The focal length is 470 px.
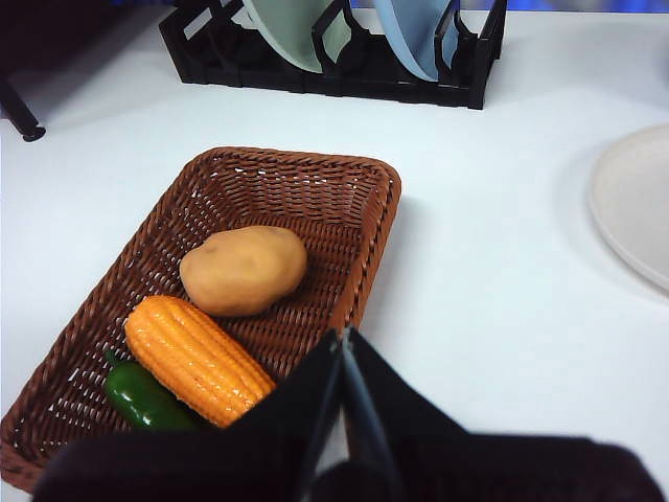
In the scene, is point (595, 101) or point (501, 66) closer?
point (595, 101)

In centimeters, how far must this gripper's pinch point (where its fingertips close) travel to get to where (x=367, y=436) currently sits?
4.5

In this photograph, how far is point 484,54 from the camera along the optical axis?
0.495 meters

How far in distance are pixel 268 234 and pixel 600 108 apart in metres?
0.394

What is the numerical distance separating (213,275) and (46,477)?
0.279 metres

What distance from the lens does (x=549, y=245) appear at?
15.64 inches

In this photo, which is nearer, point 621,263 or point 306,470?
point 306,470

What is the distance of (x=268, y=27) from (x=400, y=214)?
256mm

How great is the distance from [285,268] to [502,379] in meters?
0.170

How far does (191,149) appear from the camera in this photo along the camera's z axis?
0.554 metres

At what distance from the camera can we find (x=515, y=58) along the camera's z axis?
59.3cm

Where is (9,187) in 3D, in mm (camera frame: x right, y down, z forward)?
(-384, -71, 545)

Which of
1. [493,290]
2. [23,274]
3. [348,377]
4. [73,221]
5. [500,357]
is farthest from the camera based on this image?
[73,221]

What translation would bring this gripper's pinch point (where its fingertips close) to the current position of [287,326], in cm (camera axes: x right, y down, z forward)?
(-4.2, 3.3, 22.6)

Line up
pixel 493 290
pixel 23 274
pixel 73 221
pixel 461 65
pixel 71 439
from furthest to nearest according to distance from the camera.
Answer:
pixel 461 65 → pixel 73 221 → pixel 23 274 → pixel 493 290 → pixel 71 439

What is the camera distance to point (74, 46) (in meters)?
0.785

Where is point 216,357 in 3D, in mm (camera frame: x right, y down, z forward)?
(-80, 68, 300)

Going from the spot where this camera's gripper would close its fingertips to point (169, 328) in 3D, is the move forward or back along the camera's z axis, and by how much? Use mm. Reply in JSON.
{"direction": "forward", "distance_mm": 179}

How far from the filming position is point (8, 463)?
9.96 inches

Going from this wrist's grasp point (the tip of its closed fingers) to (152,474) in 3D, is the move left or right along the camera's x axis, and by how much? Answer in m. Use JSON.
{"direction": "left", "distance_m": 0.021}

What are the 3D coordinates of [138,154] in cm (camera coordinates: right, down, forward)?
(-24.1, -11.3, 55.9)

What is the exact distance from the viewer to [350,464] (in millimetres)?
107

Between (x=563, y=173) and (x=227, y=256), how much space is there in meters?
0.325

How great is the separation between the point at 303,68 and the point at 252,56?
0.387ft

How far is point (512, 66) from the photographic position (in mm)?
581

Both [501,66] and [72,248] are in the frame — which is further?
[501,66]

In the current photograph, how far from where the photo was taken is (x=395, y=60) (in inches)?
22.93
